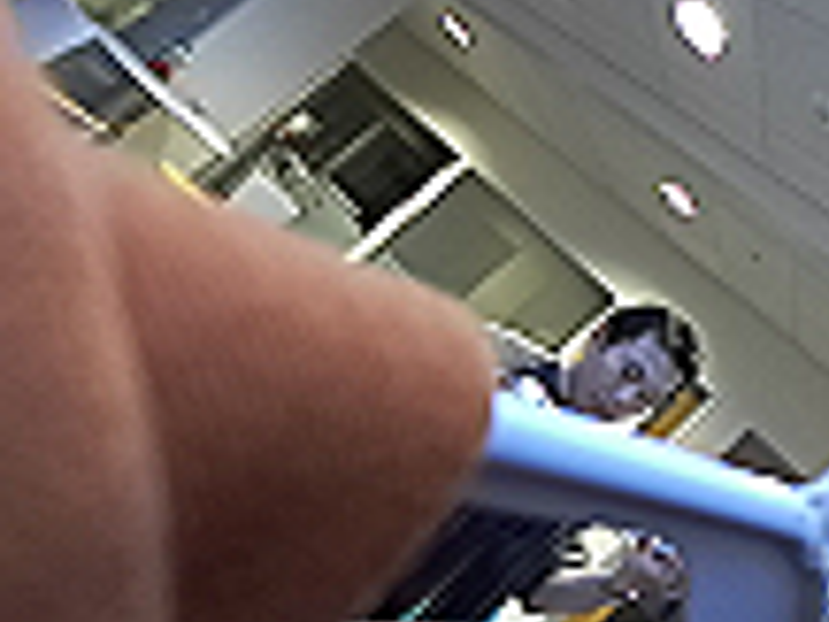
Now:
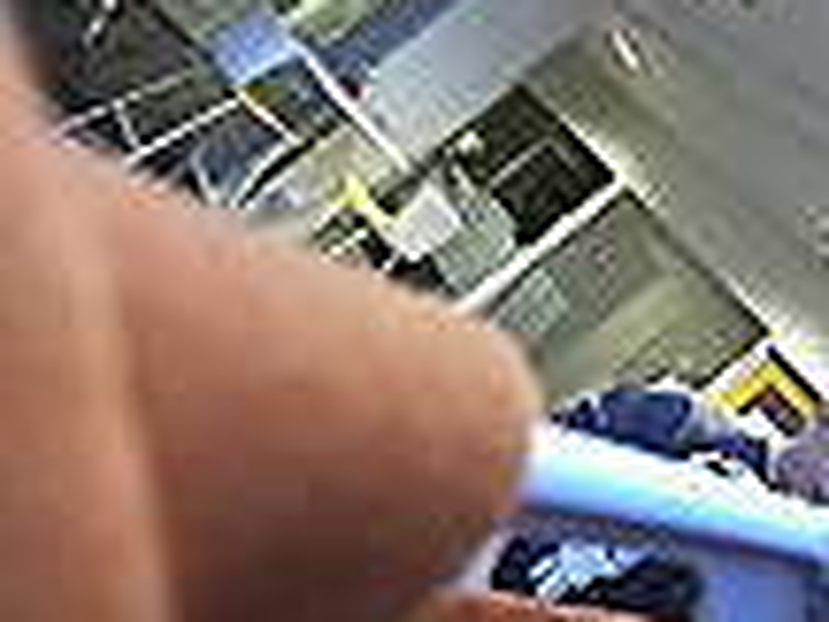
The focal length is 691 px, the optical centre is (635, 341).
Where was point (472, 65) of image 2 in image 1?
[295, 44]
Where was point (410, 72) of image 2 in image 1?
[226, 53]
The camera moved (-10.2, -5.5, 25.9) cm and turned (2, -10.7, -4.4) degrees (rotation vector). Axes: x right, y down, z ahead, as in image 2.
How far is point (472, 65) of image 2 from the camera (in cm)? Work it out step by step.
Match in image 1: (295, 44)
Lens distortion: small
With the camera's turn undone = (295, 44) rotated by (-2, 10.7, 4.4) degrees = (467, 72)
Shift in y = 72 - 65 = 7 px, too small to triangulate
Depth ≈ 364.0 cm
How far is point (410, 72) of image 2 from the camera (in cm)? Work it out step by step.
Match in image 1: (226, 53)
Lens distortion: small
With the camera's turn undone = (226, 53) rotated by (-2, 10.7, 4.4) degrees = (408, 80)
Shift in y = 80 - 72 = 8 px, too small to triangulate
Depth ≈ 348.7 cm
